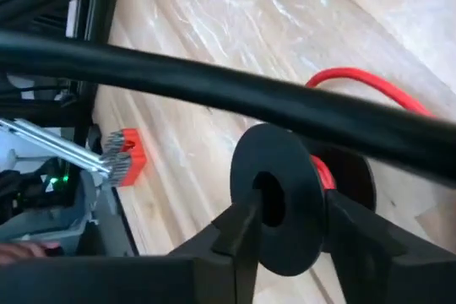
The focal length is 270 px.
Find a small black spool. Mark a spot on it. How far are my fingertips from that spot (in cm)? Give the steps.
Where the fingertips would meet: at (295, 198), depth ≈ 10.9 cm
Small black spool: at (274, 169), depth ≈ 11.4 cm
Forward = object depth - fingertip depth = 11.4 - 10.9 = 0.5 cm
Right of the fingertips ≈ -0.8 cm
Down from the fingertips ≈ -1.1 cm
Total distance = √(forward² + right² + down²) = √(0.5² + (-0.8)² + (-1.1)²) = 1.4 cm
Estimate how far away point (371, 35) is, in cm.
12.0
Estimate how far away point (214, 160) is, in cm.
21.2
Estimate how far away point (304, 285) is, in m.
0.16
